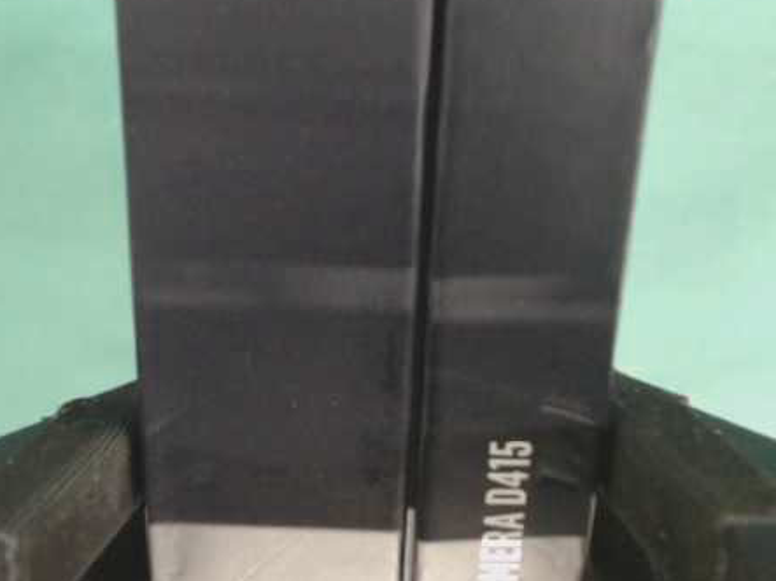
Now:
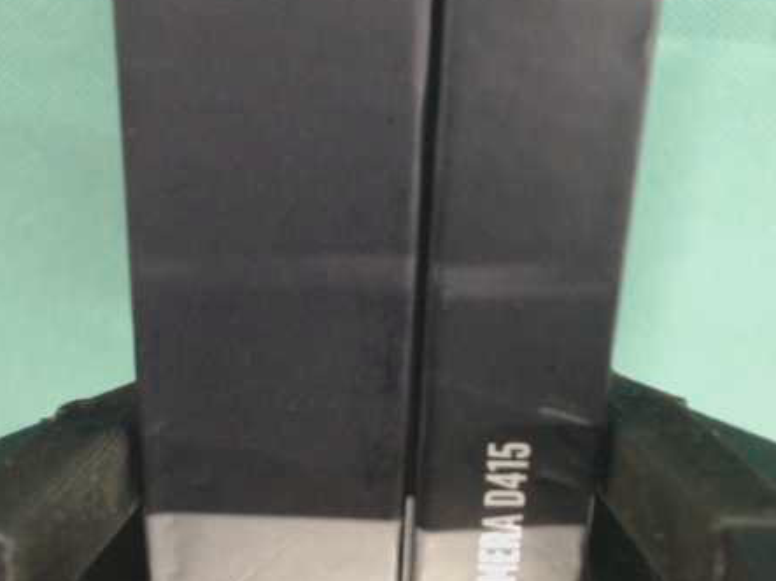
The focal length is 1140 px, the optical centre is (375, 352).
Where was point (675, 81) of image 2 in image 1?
hidden
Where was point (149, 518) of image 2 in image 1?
moved
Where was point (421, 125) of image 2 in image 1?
moved
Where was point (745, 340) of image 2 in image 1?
[662, 208]
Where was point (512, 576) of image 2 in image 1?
moved
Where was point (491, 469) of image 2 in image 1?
moved
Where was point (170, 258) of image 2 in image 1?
moved
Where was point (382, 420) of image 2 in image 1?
moved
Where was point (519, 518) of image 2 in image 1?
moved
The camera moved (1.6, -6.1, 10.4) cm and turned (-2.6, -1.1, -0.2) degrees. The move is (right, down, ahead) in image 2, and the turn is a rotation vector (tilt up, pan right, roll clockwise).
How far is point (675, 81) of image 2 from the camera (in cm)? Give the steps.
Match in image 1: hidden, so can't triangulate
Depth by eye ≈ 23.9 cm
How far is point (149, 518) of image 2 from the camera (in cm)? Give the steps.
Match in image 1: it moved, so can't triangulate
Depth by eye ≈ 12.9 cm
